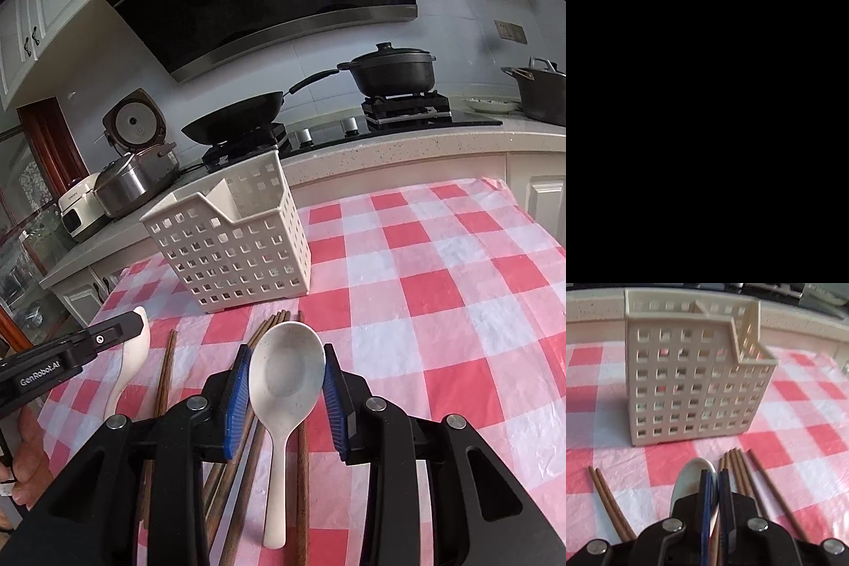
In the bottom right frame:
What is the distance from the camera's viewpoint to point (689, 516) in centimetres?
8.6

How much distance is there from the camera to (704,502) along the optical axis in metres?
0.093

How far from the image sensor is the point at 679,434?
0.262 meters

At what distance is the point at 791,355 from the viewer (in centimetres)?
51.5

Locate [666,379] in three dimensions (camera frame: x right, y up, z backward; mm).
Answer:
(-35, 38, -204)

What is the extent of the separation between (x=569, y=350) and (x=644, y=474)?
0.957 ft

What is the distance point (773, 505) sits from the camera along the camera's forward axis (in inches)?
9.19

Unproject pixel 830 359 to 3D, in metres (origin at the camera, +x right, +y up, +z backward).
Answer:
(0.321, 0.170, -0.565)

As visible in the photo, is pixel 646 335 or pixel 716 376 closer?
pixel 646 335

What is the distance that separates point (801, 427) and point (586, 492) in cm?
28.7

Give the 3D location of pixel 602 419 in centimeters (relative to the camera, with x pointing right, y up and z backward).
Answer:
(-12.5, 0.5, -27.4)

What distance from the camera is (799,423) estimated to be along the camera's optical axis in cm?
33.9

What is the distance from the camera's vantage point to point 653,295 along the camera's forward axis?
0.708ft

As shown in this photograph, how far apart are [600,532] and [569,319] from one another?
0.341m

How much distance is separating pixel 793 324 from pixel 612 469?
1.495ft

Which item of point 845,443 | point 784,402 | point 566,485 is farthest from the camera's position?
point 784,402

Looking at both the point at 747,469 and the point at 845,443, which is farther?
the point at 845,443

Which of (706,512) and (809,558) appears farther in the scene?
(706,512)

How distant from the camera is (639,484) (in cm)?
22.5

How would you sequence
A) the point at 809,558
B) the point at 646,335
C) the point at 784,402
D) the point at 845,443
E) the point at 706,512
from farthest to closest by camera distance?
the point at 784,402 → the point at 845,443 → the point at 646,335 → the point at 706,512 → the point at 809,558

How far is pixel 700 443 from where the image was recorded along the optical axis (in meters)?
0.277

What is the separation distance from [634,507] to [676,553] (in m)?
0.151

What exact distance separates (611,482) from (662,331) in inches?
5.76
